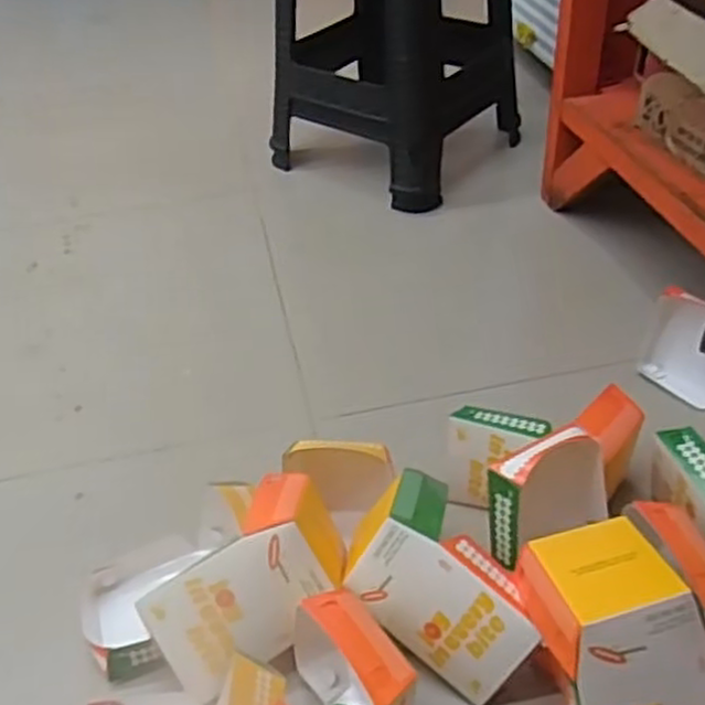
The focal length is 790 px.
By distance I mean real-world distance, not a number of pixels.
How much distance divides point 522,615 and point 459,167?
1113 millimetres

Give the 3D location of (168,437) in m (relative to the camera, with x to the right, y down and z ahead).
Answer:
(-0.233, 0.106, 1.003)

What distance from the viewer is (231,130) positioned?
1.621m

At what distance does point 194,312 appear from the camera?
1.104 meters

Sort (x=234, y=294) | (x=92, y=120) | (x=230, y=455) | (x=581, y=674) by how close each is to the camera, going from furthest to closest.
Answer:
(x=92, y=120)
(x=234, y=294)
(x=230, y=455)
(x=581, y=674)

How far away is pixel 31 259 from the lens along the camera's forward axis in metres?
1.300

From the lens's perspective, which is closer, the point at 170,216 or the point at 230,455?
the point at 230,455

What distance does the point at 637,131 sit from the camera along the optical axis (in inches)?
43.96

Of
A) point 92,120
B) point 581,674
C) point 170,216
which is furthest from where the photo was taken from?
point 92,120

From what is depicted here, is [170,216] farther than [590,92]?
Yes

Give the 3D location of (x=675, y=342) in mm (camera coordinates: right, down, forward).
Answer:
(397, -14, 997)

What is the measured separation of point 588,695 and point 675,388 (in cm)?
49.7

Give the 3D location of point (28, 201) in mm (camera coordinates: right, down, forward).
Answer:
(-603, -281, 1439)

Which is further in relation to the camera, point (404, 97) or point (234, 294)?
point (404, 97)

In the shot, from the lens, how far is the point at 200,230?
131.5 centimetres

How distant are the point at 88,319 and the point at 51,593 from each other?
0.447 meters

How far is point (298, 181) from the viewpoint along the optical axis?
153.9 cm

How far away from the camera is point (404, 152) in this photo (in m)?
1.323

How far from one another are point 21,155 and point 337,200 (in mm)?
649

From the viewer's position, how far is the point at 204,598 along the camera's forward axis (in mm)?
699

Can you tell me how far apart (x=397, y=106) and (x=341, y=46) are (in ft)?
1.234

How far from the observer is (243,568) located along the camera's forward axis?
2.293 feet

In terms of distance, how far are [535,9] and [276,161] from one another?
72.6cm
